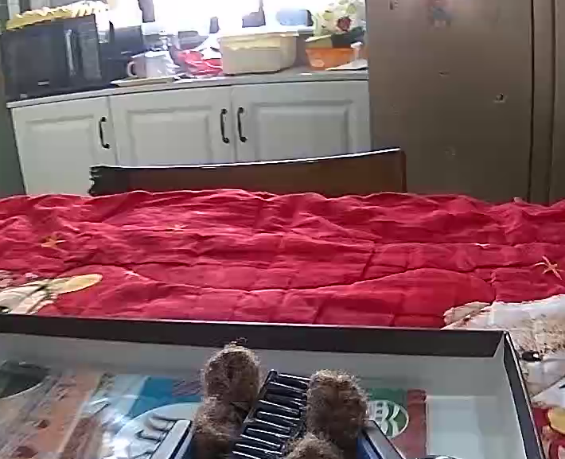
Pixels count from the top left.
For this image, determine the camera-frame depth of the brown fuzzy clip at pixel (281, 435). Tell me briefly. Around 12.8 cm.
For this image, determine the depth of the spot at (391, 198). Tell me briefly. Around 61.2 cm.
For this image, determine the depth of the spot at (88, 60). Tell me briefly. Around 193.8 cm.
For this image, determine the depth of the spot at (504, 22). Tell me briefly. Around 125.1 cm.
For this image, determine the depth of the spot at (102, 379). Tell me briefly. Around 33.3 cm.
